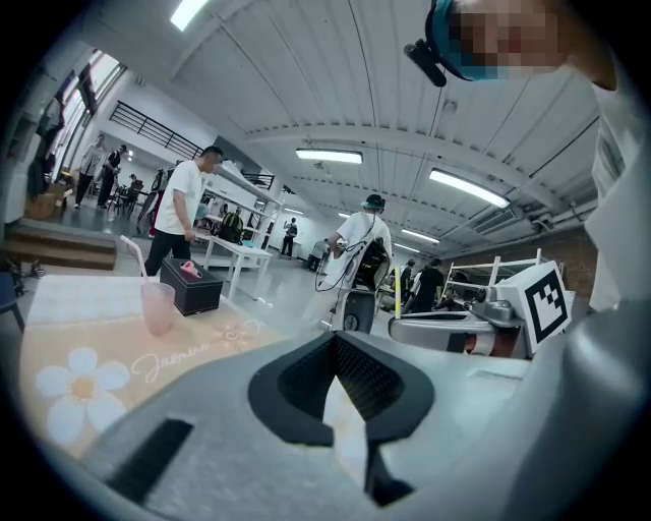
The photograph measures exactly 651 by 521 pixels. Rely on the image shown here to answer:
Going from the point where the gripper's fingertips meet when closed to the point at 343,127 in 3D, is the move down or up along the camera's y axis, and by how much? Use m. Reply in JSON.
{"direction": "up", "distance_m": 1.939}

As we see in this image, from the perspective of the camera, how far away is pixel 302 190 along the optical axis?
176.54 inches

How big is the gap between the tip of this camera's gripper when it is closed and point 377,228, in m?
1.250

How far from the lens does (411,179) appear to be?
255.3 cm

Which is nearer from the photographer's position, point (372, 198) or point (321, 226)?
point (372, 198)

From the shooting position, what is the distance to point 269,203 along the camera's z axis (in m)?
3.737

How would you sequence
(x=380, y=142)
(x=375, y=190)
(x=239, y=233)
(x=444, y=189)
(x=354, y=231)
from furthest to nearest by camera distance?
1. (x=375, y=190)
2. (x=444, y=189)
3. (x=239, y=233)
4. (x=380, y=142)
5. (x=354, y=231)

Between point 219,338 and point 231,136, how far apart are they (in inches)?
149.71

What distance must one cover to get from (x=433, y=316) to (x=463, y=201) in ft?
11.795

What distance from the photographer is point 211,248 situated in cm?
192.6

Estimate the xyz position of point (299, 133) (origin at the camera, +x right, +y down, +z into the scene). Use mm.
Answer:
(-484, -2015, 2043)

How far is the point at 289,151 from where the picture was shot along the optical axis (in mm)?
2896

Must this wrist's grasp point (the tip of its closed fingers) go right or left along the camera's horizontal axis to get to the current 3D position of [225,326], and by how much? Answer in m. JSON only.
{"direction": "left", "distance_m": 0.301}

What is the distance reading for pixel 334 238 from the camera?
1.314 metres

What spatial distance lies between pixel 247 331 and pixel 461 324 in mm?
481

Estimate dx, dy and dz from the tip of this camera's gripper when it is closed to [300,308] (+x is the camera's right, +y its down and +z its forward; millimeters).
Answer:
(-505, 796, 2414)

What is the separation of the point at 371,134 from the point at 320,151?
2.695ft

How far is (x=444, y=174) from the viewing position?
156.8 cm

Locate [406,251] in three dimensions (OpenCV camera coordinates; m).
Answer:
(2.626, -0.249, 4.951)

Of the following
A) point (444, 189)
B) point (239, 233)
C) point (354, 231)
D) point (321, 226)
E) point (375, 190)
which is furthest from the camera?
point (321, 226)

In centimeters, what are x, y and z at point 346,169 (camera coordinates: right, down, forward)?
(35.8, -194.0, 303.6)

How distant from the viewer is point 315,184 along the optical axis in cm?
406.8

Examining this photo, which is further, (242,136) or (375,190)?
(375,190)

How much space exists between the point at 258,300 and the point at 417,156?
3319 mm

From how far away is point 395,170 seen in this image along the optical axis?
97.77 inches

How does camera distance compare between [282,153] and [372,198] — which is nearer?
[372,198]

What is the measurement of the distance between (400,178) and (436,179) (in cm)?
107.7
